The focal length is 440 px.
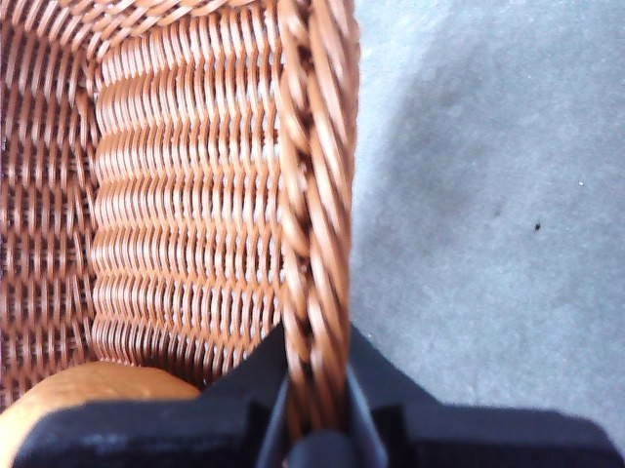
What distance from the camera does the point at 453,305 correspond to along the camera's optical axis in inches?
10.53

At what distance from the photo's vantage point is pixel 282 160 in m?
0.096

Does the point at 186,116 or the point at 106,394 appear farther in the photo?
the point at 186,116

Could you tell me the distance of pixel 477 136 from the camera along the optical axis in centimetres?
28.8

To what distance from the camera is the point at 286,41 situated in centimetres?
9.6

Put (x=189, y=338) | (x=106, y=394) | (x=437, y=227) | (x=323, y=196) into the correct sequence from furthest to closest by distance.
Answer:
1. (x=437, y=227)
2. (x=189, y=338)
3. (x=106, y=394)
4. (x=323, y=196)

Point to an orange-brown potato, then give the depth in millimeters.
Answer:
(107, 382), 169 millimeters

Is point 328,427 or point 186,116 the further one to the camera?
point 186,116

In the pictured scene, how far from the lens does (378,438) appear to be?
0.217ft

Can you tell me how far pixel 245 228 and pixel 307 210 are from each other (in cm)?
8.7

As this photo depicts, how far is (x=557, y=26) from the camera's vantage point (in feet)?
0.909

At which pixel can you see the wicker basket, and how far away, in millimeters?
[187, 195], 194 millimeters

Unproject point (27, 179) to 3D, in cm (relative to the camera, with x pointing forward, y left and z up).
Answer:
(21.6, 14.3, 2.6)

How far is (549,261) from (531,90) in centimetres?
11.0

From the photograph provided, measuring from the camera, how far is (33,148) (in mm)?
220

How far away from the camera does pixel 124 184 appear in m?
0.218

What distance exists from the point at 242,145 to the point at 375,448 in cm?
13.7

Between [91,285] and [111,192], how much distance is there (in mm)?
51

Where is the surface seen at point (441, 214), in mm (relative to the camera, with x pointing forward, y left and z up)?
(288, -79, 12)
